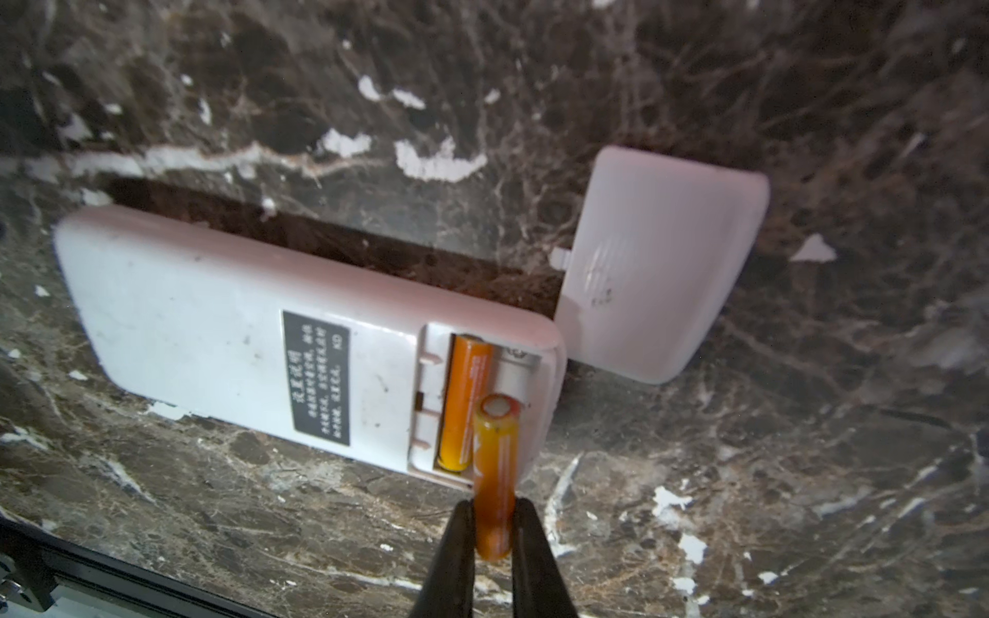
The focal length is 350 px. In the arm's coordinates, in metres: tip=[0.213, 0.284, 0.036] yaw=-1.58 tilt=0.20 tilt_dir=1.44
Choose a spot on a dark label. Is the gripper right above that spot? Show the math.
Dark label: at (317, 342)
Spot straight below the gripper: (486, 519)
Offset right in the picture: about -0.043 m
Offset up in the picture: about 0.045 m
Picture right, in the arm's axes = (cos(yaw), sin(yaw)) = (cos(-1.58), sin(-1.58)) = (-0.009, -1.000)
Picture up, in the arm's axes = (-sin(yaw), cos(yaw)) = (1.000, -0.009)
Move = offset right * picture right + offset up * picture up = -0.043 * (-0.009, -1.000) + 0.045 * (1.000, -0.009) = (0.045, 0.043) m
Target = tip + move = (0.213, 0.284) + (0.045, 0.043) = (0.258, 0.327) m
Length of the move = sqrt(0.045^2 + 0.043^2) = 0.062 m
Lined up (within 0.02 m)? 0.062 >= 0.02, so no
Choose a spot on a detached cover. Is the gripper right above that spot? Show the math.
Detached cover: at (671, 217)
Spot straight below the gripper: (486, 519)
Offset right in the picture: about 0.035 m
Offset up in the picture: about 0.073 m
Picture right, in the arm's axes = (cos(yaw), sin(yaw)) = (cos(-1.58), sin(-1.58)) = (-0.009, -1.000)
Picture up, in the arm's axes = (-sin(yaw), cos(yaw)) = (1.000, -0.009)
Move = offset right * picture right + offset up * picture up = 0.035 * (-0.009, -1.000) + 0.073 * (1.000, -0.009) = (0.073, -0.036) m
Target = tip + move = (0.213, 0.284) + (0.073, -0.036) = (0.286, 0.248) m
Length of the move = sqrt(0.073^2 + (-0.036)^2) = 0.081 m
Lined up (within 0.02 m)? 0.081 >= 0.02, so no
